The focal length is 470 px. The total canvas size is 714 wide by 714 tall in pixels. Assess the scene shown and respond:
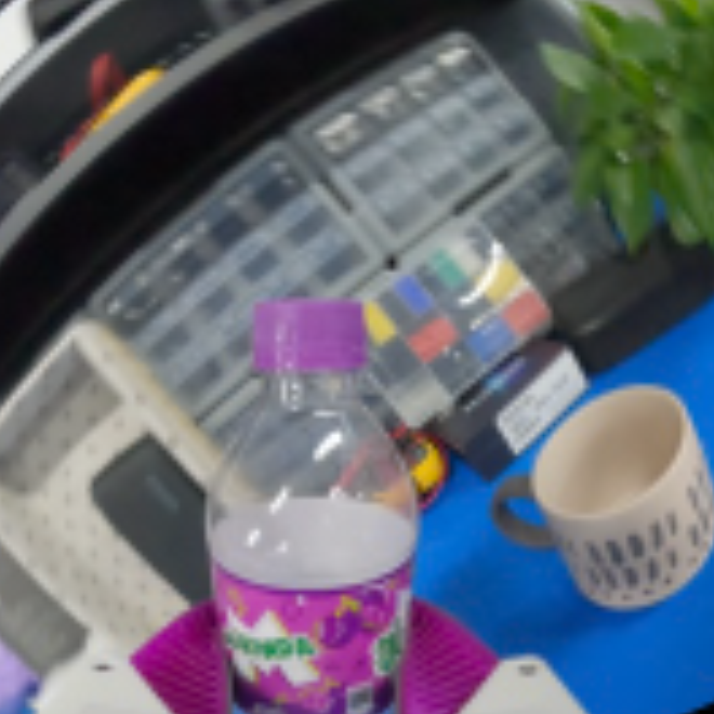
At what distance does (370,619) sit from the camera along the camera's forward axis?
99 mm

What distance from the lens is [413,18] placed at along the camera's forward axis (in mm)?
551

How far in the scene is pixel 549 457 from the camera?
24.8 centimetres

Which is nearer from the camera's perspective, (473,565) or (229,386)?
(473,565)

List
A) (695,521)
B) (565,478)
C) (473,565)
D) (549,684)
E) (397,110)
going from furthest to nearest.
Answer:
(397,110)
(473,565)
(565,478)
(695,521)
(549,684)

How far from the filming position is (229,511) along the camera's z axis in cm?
10.2

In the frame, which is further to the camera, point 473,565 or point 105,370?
point 105,370

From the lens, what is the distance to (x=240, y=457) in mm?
107

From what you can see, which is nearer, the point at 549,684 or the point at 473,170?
the point at 549,684

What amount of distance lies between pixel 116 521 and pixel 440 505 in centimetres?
31.6

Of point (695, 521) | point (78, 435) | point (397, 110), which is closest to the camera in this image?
point (695, 521)

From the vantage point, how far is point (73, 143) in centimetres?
37.5

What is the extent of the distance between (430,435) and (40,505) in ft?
1.51

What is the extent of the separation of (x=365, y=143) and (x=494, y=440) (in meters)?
0.34

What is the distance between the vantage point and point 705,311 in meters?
0.36

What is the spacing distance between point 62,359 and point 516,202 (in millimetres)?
519

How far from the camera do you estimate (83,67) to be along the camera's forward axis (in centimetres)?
44.1

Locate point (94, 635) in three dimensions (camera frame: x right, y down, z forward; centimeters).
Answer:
(-31.6, 33.7, 43.8)

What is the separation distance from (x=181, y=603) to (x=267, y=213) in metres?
0.47

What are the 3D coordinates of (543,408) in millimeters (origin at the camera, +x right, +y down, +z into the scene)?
(171, 43, 408)

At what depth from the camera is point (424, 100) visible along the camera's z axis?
19.23 inches

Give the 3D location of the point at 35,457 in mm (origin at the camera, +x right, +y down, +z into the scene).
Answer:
(-368, 108, 443)

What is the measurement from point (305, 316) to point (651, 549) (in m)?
0.19
